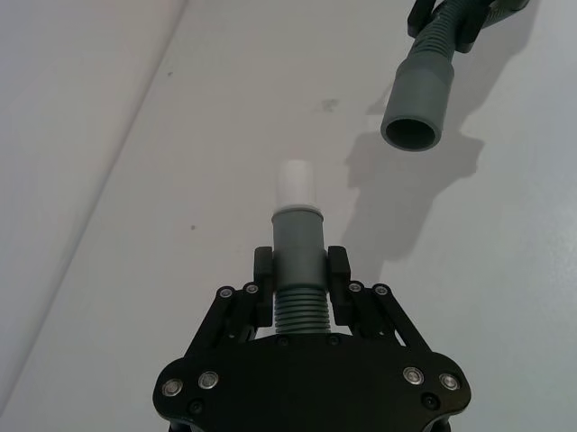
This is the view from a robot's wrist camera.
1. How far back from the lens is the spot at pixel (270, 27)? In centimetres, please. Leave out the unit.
45.5
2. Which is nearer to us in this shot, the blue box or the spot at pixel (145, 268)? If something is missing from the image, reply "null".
null
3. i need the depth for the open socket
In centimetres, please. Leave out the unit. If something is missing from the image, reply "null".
15.5
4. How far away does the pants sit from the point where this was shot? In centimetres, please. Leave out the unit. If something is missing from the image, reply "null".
null
